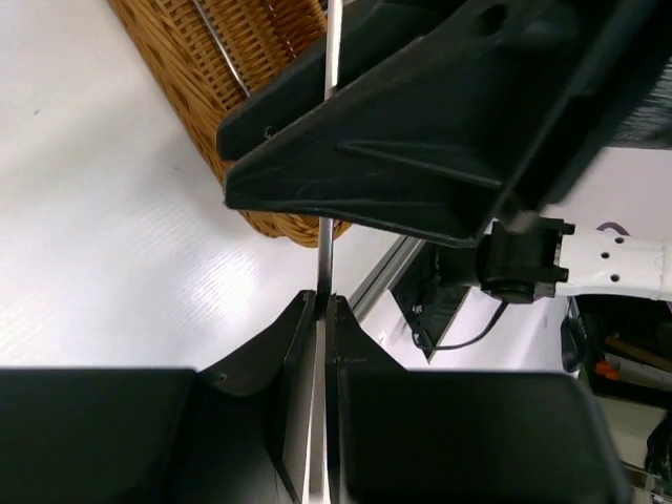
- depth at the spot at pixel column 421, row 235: 13.3 cm.
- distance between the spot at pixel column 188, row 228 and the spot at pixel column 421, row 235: 21.9 cm.
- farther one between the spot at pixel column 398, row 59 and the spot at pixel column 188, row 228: The spot at pixel column 188, row 228.
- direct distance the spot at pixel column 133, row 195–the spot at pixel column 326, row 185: 20.6 cm.
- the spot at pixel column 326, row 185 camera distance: 12.1 cm.
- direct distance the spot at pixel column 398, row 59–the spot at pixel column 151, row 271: 23.9 cm.
